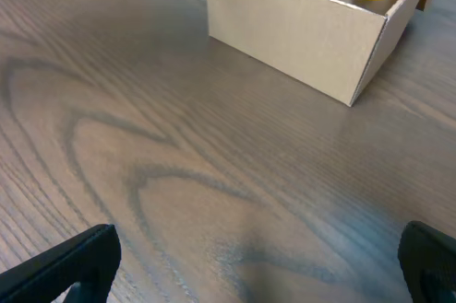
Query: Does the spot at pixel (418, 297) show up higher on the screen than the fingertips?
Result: no
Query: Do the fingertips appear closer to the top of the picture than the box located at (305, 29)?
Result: no
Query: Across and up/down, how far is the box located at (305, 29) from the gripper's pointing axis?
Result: right 4.4 centimeters, up 4.6 centimeters
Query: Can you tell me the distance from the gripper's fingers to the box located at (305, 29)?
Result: approximately 23.2 centimeters
